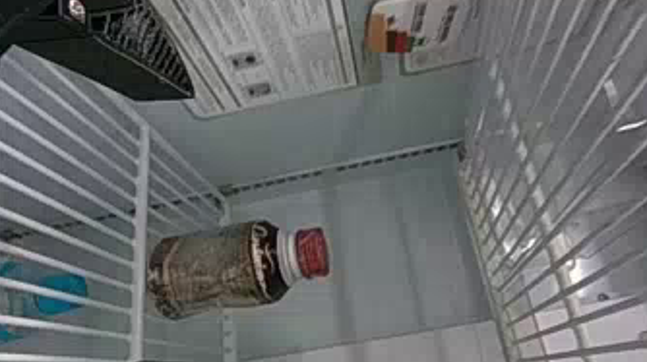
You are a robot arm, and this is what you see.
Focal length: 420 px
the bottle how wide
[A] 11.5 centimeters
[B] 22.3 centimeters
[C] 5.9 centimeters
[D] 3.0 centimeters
[C] 5.9 centimeters

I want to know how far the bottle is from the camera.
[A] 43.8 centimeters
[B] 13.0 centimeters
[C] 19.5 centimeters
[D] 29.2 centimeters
[D] 29.2 centimeters

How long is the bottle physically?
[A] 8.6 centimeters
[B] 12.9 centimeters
[B] 12.9 centimeters

